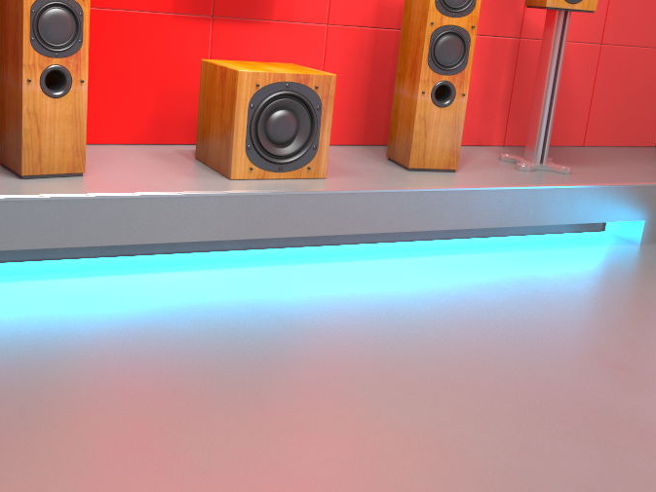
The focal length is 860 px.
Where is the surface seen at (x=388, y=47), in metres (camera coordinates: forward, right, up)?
(3.67, 0.26, 0.85)

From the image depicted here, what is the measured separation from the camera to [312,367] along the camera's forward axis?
208cm

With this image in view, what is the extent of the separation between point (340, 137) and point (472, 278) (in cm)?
106

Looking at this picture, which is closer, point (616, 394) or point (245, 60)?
point (616, 394)

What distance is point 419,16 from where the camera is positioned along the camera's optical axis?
3.19 m

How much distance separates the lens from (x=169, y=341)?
2.14 meters

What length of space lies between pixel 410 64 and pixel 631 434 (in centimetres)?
175

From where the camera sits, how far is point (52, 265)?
2.59m

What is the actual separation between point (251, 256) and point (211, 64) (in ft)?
2.22

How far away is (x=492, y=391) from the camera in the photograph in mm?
2064

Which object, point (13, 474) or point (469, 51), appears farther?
point (469, 51)

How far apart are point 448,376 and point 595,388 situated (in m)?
0.36

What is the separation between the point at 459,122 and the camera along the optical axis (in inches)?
129

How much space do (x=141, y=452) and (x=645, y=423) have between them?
112cm

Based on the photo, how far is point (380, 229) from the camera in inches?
116

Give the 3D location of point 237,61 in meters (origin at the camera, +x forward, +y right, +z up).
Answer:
(3.04, -0.32, 0.65)

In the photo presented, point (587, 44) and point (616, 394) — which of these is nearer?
point (616, 394)

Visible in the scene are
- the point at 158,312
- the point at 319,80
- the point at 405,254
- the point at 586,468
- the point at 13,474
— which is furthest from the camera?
the point at 405,254

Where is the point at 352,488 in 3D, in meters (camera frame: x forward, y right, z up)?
(1.59, 0.04, -0.44)

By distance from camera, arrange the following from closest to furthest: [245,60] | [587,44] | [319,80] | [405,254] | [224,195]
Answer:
[224,195] → [319,80] → [405,254] → [245,60] → [587,44]

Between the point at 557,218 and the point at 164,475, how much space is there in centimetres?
217

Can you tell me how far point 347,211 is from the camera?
287cm

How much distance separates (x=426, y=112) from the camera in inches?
127
